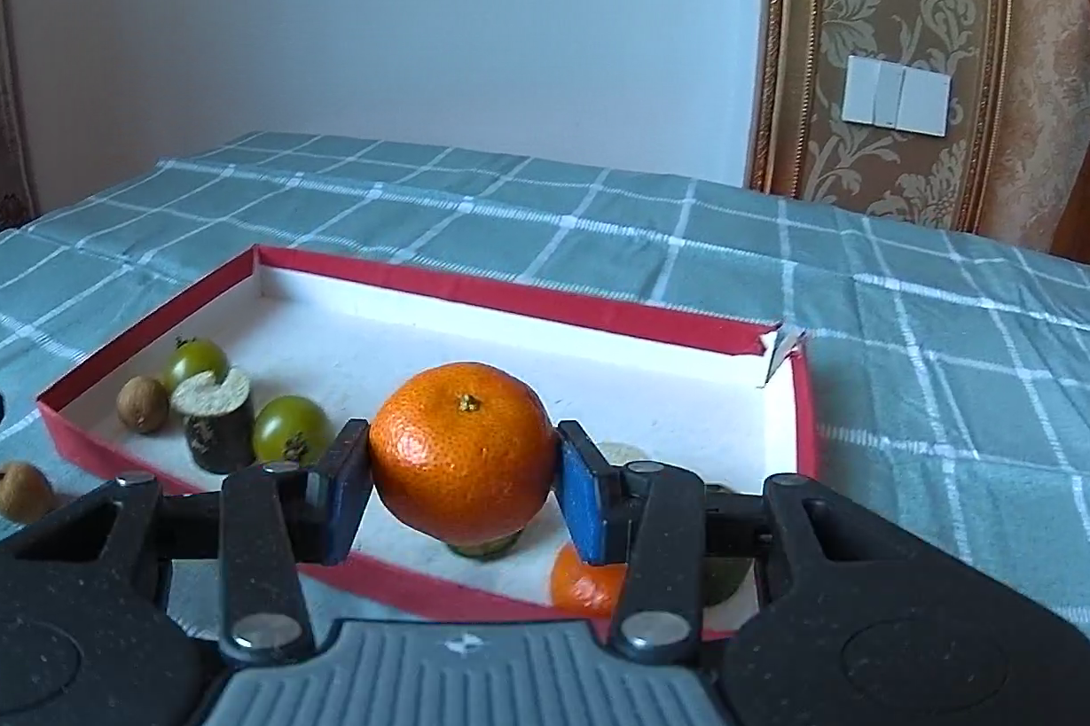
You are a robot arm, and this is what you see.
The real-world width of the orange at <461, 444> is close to 3.4 cm.
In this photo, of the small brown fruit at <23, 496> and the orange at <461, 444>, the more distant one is the small brown fruit.
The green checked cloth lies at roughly 29.5 cm from the camera.
